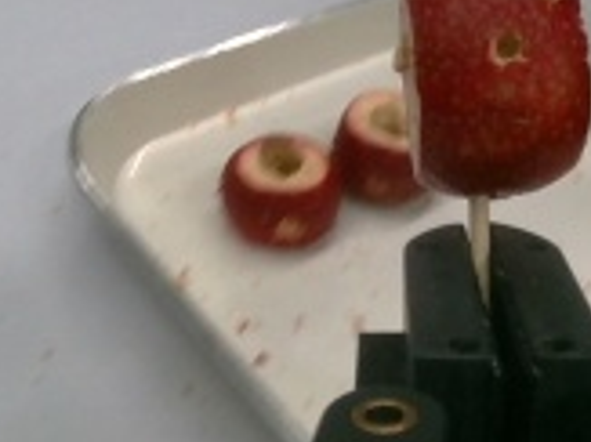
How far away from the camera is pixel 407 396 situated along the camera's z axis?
7.1 centimetres

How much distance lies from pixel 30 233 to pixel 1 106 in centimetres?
4.8

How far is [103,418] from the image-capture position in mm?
164

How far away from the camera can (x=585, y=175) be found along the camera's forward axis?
225mm

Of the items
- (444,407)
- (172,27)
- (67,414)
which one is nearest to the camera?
(444,407)

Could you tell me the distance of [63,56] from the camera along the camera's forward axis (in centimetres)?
24.3

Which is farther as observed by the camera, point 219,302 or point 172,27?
point 172,27

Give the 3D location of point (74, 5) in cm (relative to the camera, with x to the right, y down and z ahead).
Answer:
(-6.9, -6.8, 26.0)

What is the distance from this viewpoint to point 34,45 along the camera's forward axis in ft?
0.803

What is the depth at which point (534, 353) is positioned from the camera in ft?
0.238

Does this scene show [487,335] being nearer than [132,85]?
Yes

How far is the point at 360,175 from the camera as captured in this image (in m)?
0.198

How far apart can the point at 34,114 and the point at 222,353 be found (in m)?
0.103

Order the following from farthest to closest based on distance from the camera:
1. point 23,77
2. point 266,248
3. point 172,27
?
point 172,27 → point 23,77 → point 266,248

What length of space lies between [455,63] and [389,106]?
12.7 cm

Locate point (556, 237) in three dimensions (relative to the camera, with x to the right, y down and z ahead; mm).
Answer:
(71, 4, 207)

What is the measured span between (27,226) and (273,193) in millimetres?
61

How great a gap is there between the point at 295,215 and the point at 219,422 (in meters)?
0.050

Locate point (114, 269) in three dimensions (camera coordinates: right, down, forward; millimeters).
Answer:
(-42, 12, 190)

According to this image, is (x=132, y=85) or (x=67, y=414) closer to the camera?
(x=67, y=414)

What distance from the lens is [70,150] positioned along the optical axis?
18.9cm

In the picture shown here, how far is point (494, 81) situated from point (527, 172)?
0.035 feet

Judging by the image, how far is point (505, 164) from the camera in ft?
0.271
